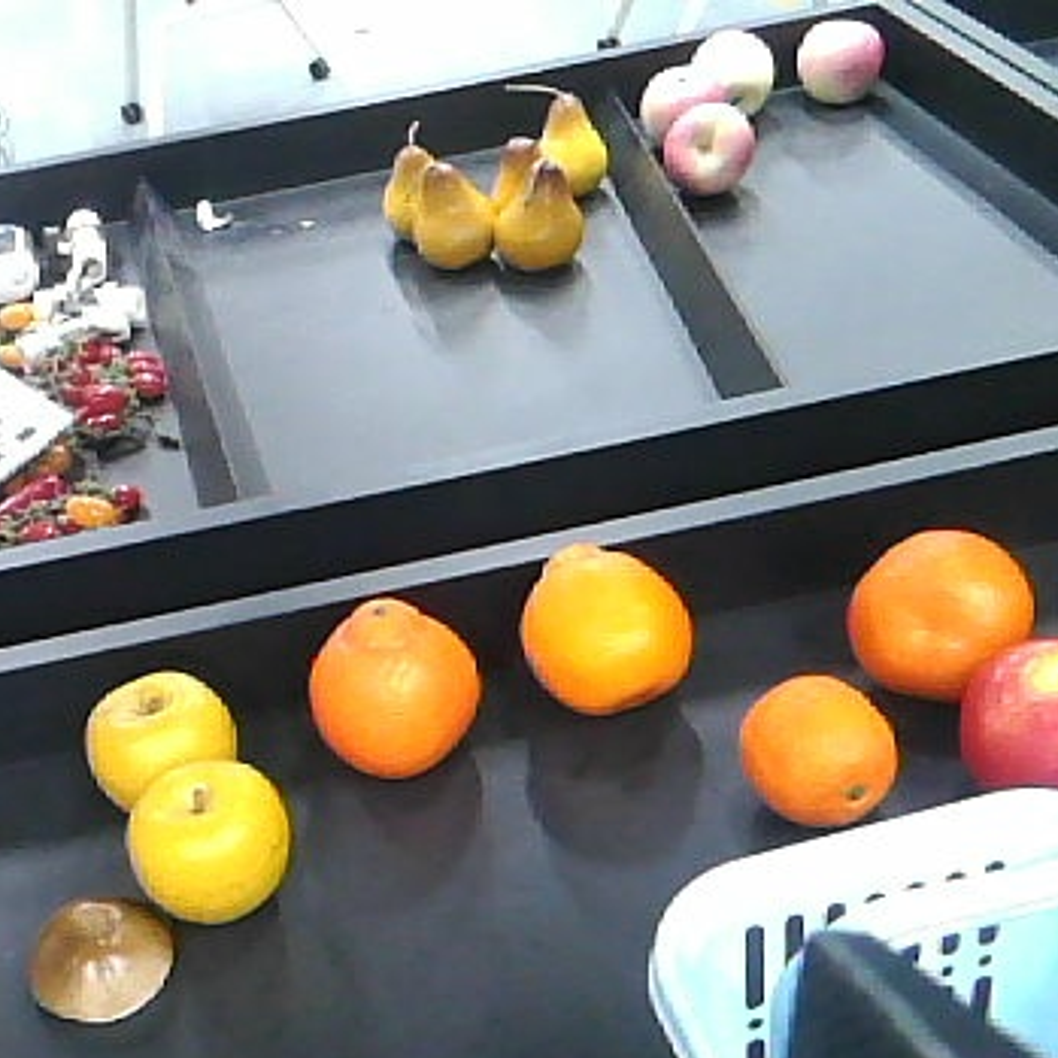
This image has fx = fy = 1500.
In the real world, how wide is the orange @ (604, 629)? Approximately 9.2 centimeters.
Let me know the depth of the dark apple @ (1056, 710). Maybe 69.0 centimeters.
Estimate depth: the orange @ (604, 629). Estimated at 78.8 centimeters.
